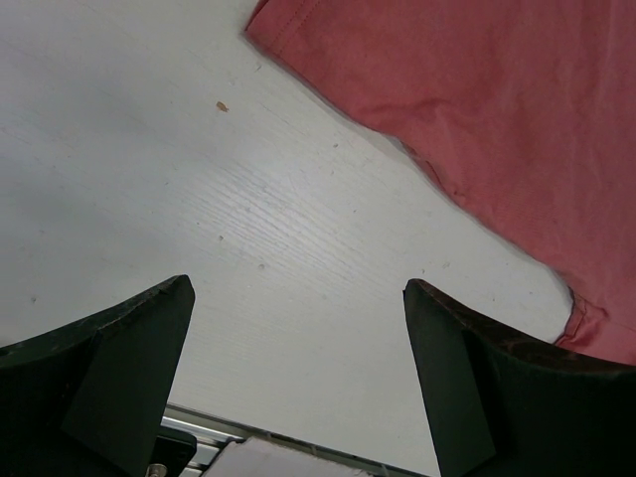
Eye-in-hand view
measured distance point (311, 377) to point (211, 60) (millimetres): 244
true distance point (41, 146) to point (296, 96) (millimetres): 141
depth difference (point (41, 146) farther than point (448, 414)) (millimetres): 104
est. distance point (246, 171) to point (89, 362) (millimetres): 169
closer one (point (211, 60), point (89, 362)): point (89, 362)
